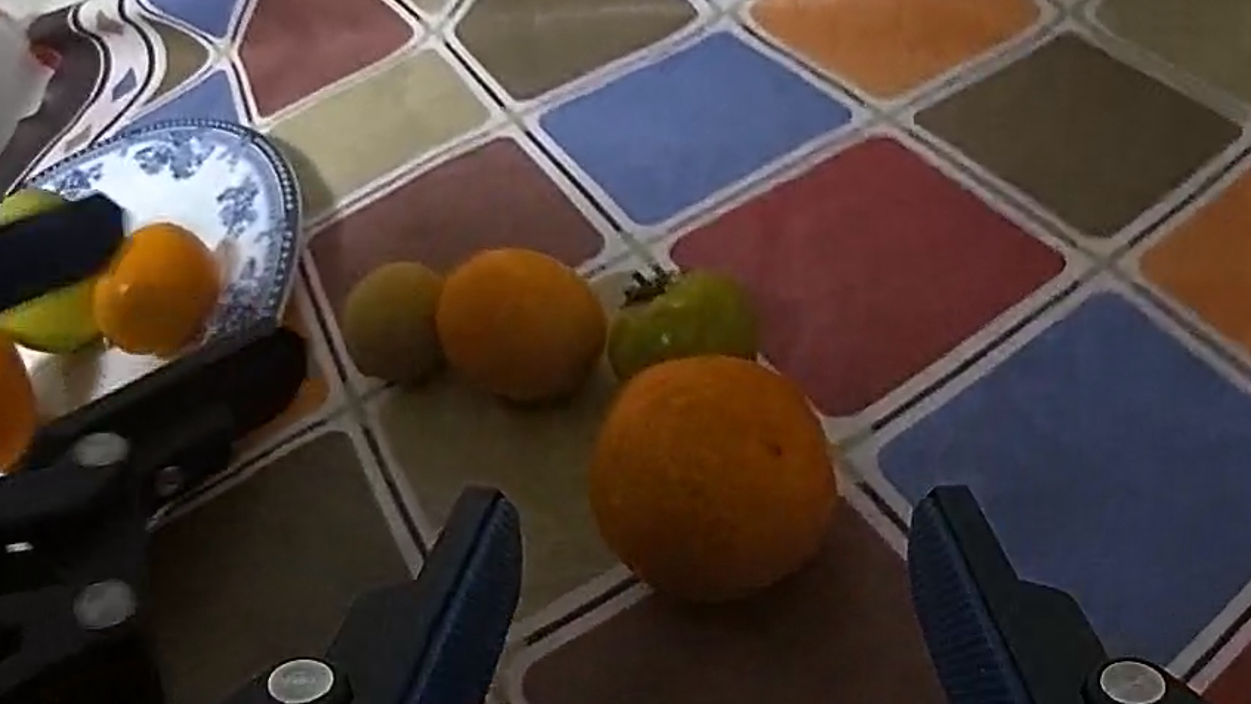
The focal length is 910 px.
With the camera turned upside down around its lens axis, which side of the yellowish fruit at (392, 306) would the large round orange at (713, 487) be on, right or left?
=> Left
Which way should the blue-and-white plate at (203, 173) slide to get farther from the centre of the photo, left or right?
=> Left
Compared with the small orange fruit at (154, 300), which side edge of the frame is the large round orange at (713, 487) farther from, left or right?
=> Left
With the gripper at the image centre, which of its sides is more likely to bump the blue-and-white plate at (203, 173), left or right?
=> Left
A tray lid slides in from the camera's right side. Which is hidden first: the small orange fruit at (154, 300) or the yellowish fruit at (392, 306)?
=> The yellowish fruit
